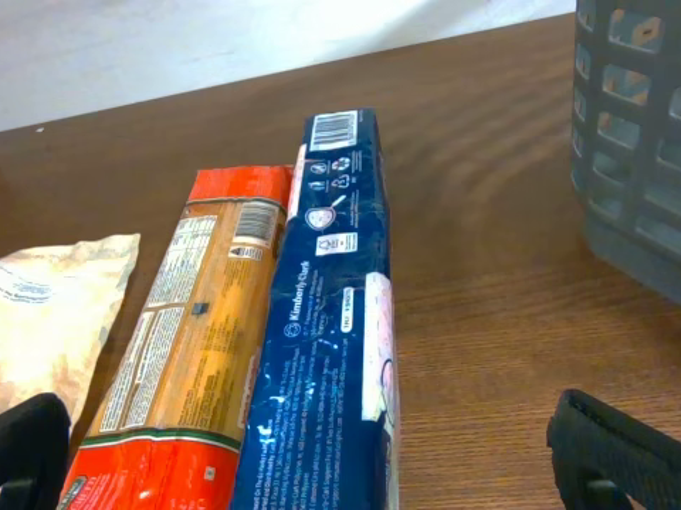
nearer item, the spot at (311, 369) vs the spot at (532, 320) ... The spot at (311, 369)
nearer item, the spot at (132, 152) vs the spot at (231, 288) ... The spot at (231, 288)
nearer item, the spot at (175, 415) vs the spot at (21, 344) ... The spot at (175, 415)
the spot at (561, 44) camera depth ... 49.9 cm
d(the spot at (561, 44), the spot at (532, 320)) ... 37.4 cm
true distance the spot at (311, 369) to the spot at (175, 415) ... 9.0 cm
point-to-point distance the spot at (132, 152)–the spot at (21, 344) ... 27.3 cm
